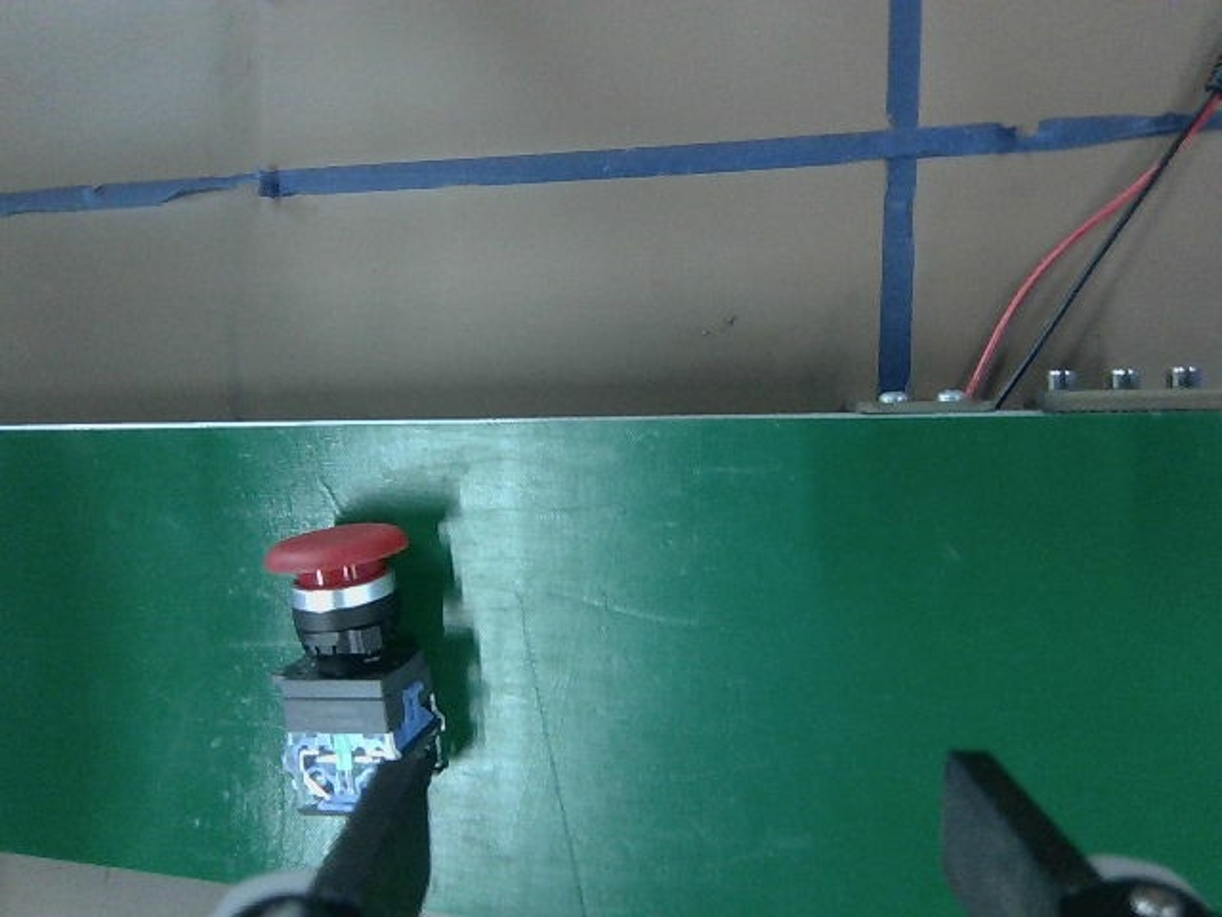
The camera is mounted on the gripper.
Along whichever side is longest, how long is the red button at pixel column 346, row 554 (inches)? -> Somewhere around 1.5 in.
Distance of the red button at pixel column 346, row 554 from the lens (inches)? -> It's roughly 10.1 in from the lens.
